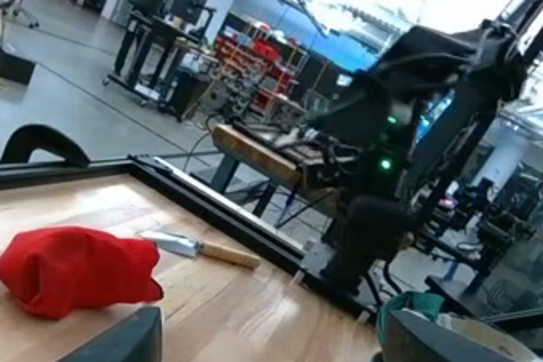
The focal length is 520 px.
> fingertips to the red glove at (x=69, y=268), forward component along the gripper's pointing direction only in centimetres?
Approx. 25.9 centimetres.
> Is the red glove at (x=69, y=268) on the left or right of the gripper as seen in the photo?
Left.
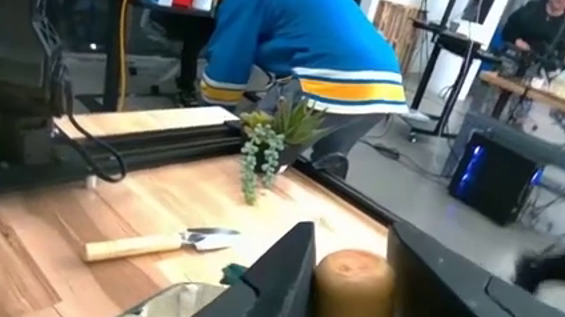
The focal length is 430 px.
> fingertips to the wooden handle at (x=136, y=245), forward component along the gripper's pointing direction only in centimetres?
Approx. 27.9 centimetres.
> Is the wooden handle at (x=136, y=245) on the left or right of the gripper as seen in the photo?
Left.
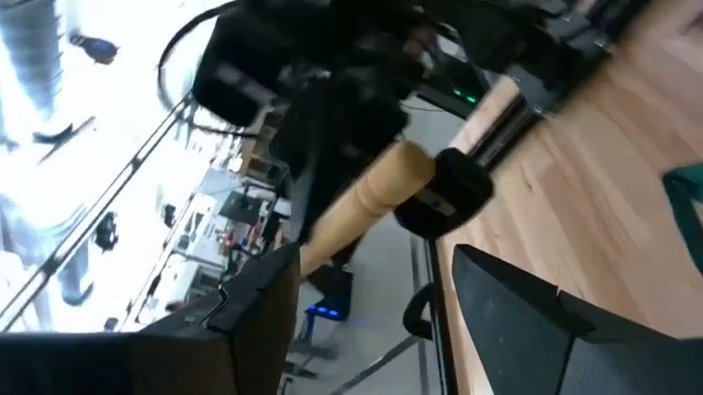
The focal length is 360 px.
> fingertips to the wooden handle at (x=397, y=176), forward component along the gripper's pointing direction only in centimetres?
Approx. 2.6 centimetres.
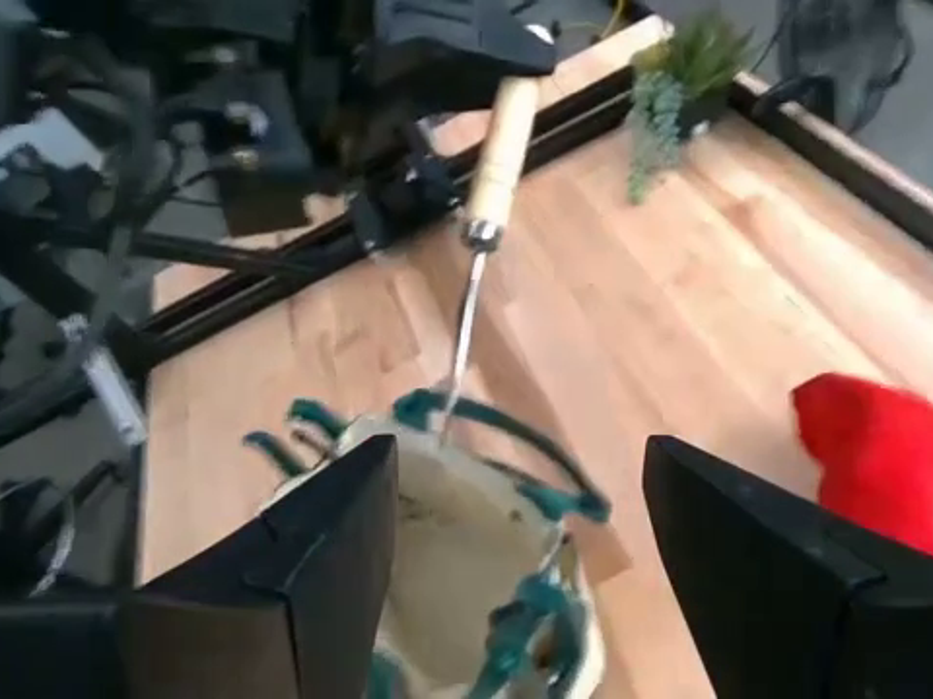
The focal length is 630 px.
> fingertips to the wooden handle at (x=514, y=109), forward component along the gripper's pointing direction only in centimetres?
Approx. 16.9 centimetres.
